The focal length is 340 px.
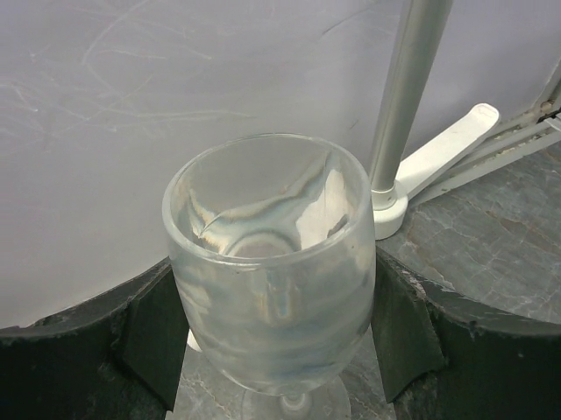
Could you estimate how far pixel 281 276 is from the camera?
90 millimetres

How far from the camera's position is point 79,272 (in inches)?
12.13

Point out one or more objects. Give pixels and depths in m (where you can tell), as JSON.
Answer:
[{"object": "clear wine glass", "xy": [267, 262]}, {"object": "wall", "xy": [131, 131], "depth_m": 0.236}]

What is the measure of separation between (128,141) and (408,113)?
0.190m

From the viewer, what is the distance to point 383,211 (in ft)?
0.927

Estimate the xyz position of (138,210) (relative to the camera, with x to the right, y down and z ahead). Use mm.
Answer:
(-124, 1, 286)

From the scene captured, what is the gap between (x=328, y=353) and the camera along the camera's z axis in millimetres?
110

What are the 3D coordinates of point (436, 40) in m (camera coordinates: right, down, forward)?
(0.080, -0.089, 0.179)

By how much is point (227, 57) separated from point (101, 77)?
3.10 inches

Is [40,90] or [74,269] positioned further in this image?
[74,269]

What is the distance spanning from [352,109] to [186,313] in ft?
0.811

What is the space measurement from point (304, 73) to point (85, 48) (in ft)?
0.477

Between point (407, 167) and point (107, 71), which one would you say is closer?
point (107, 71)

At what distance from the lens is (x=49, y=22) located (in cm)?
17.5

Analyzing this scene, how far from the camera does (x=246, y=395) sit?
0.233 metres

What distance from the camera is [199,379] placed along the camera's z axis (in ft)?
0.798

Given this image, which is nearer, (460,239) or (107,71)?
(107,71)

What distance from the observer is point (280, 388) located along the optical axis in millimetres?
114
